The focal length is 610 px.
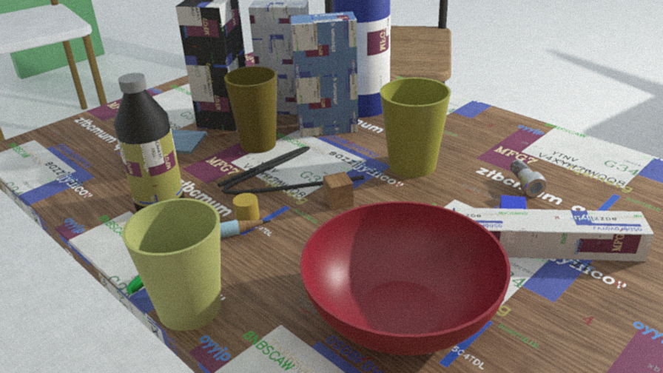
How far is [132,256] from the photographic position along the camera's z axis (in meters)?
0.547

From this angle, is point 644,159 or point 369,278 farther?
point 644,159

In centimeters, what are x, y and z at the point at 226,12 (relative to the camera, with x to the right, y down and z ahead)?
(-15.1, -25.1, 87.7)

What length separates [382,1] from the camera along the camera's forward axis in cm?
89.0

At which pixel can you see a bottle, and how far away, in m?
(146,144), 0.712 m

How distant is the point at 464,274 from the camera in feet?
2.037

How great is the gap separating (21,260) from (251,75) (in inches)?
50.12

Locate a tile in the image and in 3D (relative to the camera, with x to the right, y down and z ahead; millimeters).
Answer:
(187,140), at (-220, -71, 925)

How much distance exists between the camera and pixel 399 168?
818 mm

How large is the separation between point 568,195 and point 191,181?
0.498 m

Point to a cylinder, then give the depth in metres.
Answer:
[246,207], 0.730 metres

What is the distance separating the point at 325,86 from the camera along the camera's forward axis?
89.0cm

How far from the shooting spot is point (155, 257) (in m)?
0.530

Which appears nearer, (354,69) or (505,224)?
(505,224)

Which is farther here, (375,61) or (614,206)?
(375,61)

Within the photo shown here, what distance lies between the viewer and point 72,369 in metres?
1.440

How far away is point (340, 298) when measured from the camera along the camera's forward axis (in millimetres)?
611

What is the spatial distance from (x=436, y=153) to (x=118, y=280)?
1.409 ft

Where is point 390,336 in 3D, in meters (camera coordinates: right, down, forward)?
(0.048, 0.122, 0.494)

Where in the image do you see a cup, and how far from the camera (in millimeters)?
(414, 123), 764 millimeters

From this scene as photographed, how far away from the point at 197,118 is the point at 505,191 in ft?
1.587
